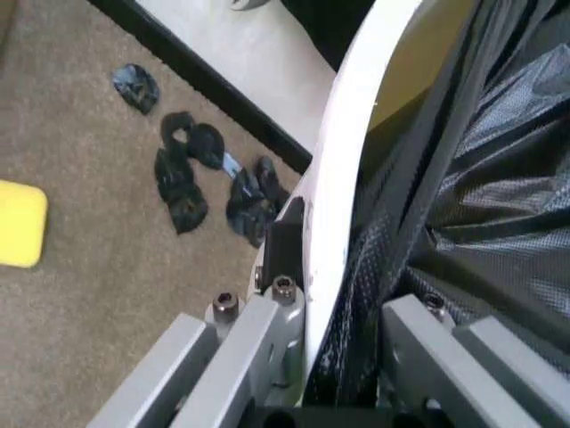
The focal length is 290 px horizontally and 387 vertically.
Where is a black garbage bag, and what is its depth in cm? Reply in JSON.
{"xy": [137, 86], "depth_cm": 43.6}
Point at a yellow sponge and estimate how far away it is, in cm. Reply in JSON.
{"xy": [22, 202], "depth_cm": 30.8}
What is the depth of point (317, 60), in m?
0.416
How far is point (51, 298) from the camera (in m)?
0.330
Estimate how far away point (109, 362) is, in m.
0.348
